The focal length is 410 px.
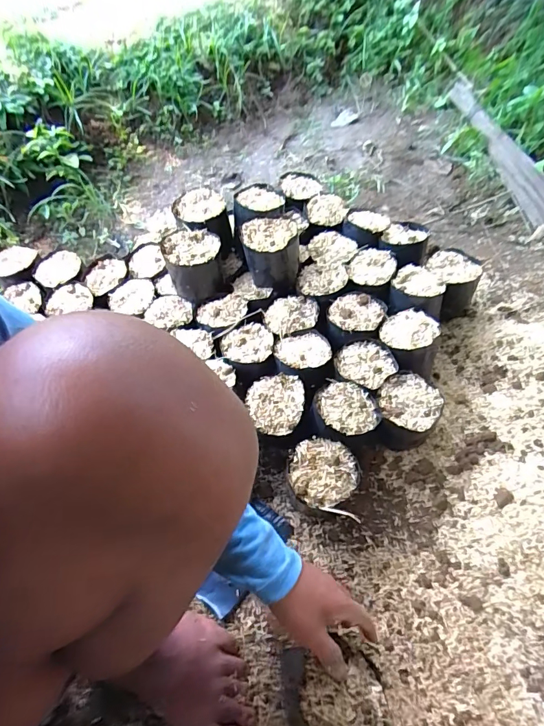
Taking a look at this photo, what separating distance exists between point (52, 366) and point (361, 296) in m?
0.617

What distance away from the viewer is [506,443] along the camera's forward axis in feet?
2.083

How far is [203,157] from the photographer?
1122 millimetres

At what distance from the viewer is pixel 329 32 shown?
50.18 inches

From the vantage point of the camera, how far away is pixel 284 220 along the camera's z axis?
70.0cm

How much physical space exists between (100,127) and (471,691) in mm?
1305

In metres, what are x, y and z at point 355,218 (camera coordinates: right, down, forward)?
(0.170, -0.294, 0.842)

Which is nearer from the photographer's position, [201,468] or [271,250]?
[201,468]

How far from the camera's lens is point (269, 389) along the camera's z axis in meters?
0.612

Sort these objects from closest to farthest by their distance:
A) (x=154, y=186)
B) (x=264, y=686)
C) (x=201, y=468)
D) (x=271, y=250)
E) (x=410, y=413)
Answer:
1. (x=201, y=468)
2. (x=264, y=686)
3. (x=410, y=413)
4. (x=271, y=250)
5. (x=154, y=186)

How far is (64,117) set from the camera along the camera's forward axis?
94.3 centimetres

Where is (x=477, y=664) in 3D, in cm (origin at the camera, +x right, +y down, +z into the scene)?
(23.1, 33.8, 46.6)

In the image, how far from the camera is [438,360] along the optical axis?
0.754 m

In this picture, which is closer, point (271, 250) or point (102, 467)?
point (102, 467)

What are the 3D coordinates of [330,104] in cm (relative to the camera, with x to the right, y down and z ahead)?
(18.2, -80.0, 128.4)

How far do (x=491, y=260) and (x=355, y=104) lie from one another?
747 mm

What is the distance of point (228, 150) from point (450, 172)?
2.003 feet

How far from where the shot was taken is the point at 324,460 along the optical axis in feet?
1.802

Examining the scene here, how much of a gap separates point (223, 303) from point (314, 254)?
0.205m

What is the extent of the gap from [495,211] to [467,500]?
772 mm

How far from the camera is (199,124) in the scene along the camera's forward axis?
3.736 feet

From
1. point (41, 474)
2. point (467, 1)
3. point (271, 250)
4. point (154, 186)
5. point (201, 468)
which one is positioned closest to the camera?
point (41, 474)

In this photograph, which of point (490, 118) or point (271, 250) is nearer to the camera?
point (271, 250)
